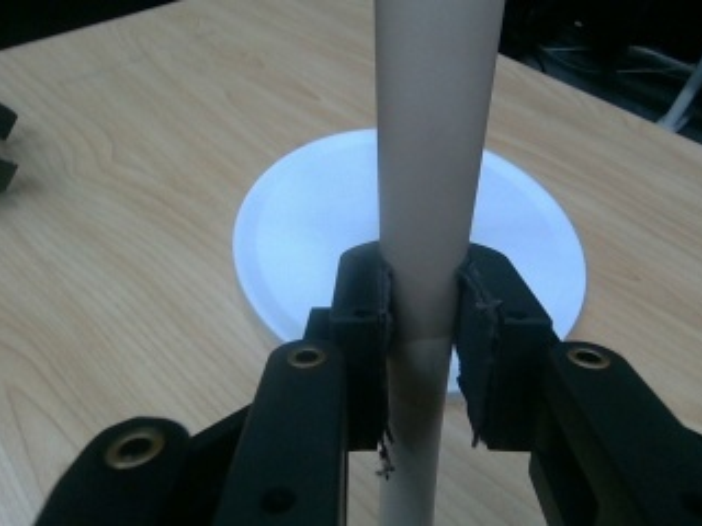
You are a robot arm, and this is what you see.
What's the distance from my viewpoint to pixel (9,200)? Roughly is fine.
31 centimeters
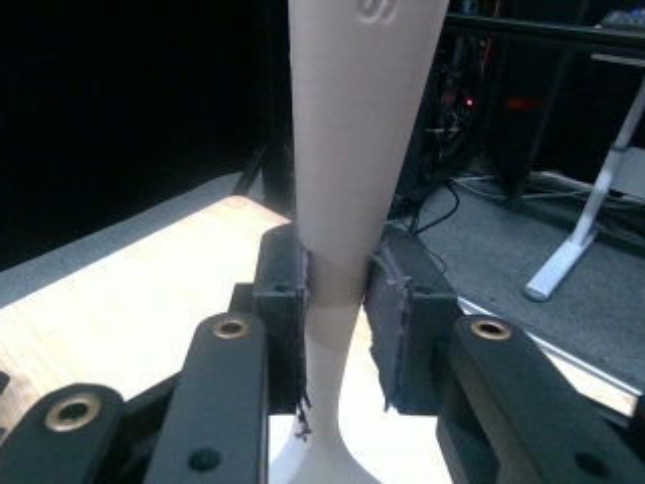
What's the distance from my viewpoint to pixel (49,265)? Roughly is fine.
137 centimeters
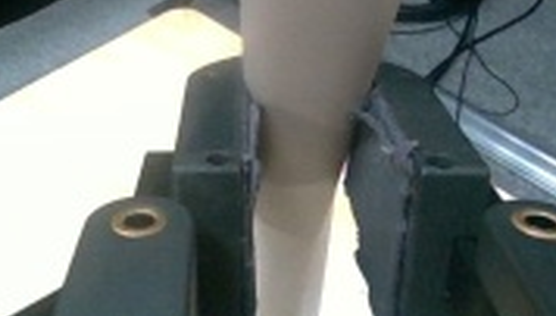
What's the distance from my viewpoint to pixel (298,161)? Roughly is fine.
10 centimeters
